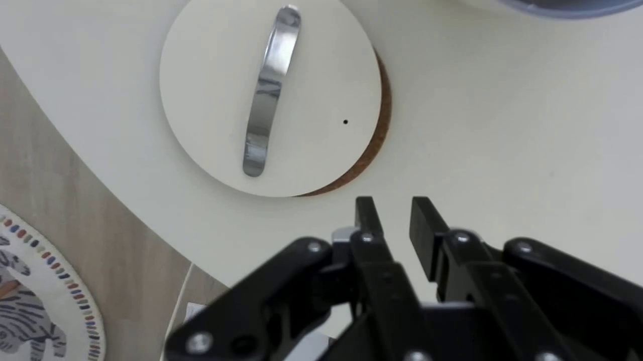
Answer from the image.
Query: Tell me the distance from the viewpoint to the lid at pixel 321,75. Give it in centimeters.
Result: approximately 32.8 cm
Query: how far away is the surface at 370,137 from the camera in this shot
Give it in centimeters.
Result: approximately 35.1 cm
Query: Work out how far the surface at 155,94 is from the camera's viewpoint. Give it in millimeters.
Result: approximately 352 mm
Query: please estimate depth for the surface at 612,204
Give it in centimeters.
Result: approximately 40.5 cm
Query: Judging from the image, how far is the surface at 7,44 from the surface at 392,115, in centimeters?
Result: approximately 36.0 cm
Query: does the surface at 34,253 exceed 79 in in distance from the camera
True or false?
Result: false
